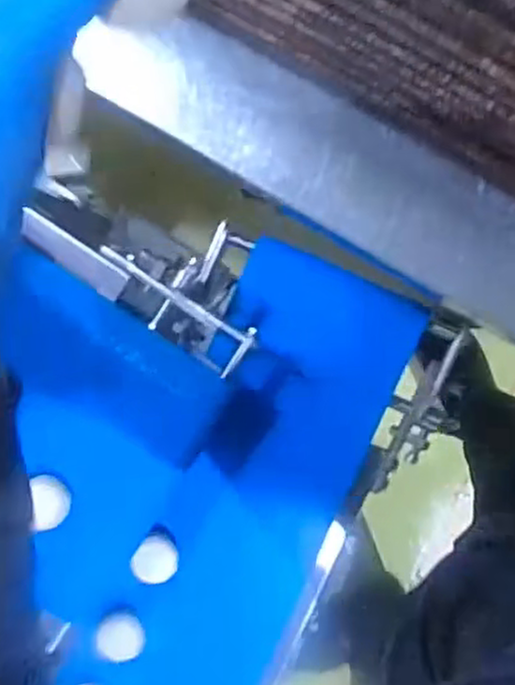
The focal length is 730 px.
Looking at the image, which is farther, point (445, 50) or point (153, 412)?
point (153, 412)

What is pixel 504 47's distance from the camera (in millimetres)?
403

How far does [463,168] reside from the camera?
0.590 m

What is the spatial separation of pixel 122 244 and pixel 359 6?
95.0 centimetres

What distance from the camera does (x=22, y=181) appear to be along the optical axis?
0.257 metres

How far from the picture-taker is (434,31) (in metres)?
0.433

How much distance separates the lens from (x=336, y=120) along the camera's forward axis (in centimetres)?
61.9

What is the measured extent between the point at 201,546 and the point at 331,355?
25.5 centimetres

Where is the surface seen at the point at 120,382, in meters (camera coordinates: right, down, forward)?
(-0.141, 0.041, 0.752)

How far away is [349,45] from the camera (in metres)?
0.512

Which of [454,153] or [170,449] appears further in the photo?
[170,449]

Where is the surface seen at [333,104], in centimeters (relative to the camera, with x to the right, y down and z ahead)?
(6.5, -20.2, 61.7)

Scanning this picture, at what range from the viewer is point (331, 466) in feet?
2.621

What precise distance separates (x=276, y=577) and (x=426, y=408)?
25.0 cm

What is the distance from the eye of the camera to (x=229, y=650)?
32.31 inches

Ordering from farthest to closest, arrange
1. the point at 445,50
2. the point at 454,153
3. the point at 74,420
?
the point at 74,420 → the point at 454,153 → the point at 445,50

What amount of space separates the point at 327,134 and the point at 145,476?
1.325ft

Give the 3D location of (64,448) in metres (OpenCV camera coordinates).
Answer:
(-0.197, 0.108, 0.745)

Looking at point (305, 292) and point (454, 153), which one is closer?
point (454, 153)

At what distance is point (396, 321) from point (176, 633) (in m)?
0.418

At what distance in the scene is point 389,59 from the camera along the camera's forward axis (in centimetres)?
49.9

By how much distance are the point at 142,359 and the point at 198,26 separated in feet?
1.069

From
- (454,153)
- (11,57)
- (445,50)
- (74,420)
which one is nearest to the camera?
(11,57)
